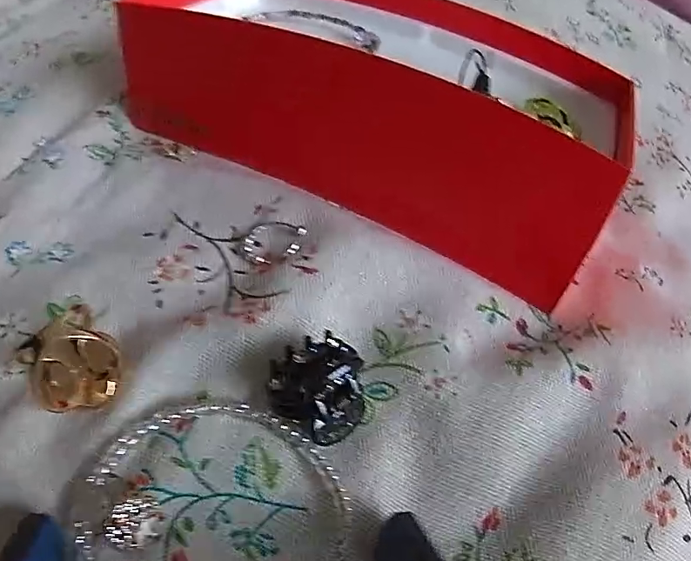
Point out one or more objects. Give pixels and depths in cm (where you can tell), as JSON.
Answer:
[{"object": "thin silver bead bangle", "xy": [214, 536]}, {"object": "black hair clip", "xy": [318, 383], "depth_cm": 12.1}, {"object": "small silver ring", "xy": [275, 243]}]

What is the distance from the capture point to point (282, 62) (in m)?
0.158

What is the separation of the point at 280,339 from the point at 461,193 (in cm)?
6.9

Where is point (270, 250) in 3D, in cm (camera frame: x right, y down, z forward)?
(-2.3, -0.9, 16.2)

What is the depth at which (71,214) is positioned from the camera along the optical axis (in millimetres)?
167

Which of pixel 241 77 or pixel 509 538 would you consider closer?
pixel 509 538

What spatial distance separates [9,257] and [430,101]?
138mm

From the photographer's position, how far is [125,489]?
0.346 feet

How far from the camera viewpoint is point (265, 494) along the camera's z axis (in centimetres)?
11.3

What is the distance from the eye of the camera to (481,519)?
11.4 centimetres

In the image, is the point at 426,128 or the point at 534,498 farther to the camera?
the point at 426,128

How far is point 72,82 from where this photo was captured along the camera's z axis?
22.3cm

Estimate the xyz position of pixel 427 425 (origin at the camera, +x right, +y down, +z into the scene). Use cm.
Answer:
(2.1, 3.5, 12.9)

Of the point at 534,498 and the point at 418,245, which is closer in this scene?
the point at 534,498

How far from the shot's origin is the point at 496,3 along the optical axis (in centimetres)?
34.0

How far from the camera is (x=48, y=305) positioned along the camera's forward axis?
14.0 centimetres

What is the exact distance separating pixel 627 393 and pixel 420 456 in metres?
0.067

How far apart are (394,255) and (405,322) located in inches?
1.00
